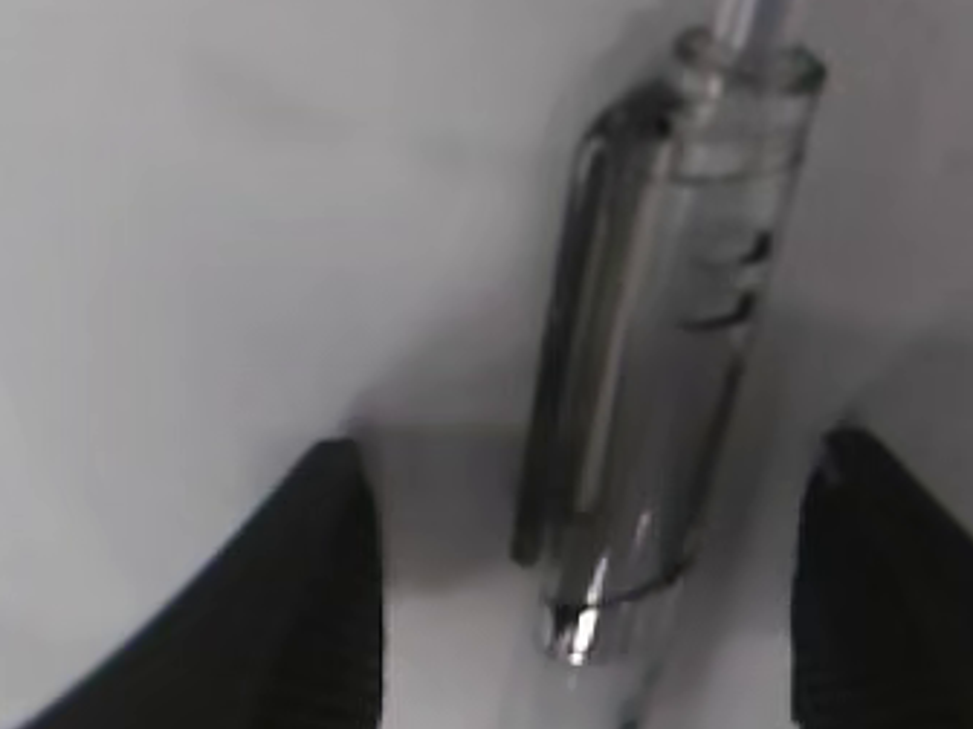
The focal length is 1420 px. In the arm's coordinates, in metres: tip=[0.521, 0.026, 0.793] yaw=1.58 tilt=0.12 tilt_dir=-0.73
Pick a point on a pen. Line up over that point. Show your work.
Pen: pixel (661, 409)
Where the gripper would land: (581, 479)
Error right in the picture ≈ 0.007 m
Error up in the picture ≈ 0.016 m
Picture right, in the arm's axes = (cos(yaw), sin(yaw)) = (cos(1.58), sin(1.58)) = (-0.009, 1.000)
Picture up, in the arm's axes = (-sin(yaw), cos(yaw)) = (-1.000, -0.009)
Move = error right × picture right + error up × picture up = 0.007 × (-0.009, 1.000) + 0.016 × (-1.000, -0.009) = (-0.016, 0.007) m
Target = tip + move = (0.521, 0.026) + (-0.016, 0.007) = (0.505, 0.033) m
Distance to move = √((-0.016)² + 0.007²) = 0.017 m
Lined up to begin with (within 0.02 m)? 0.017 < 0.02, so yes
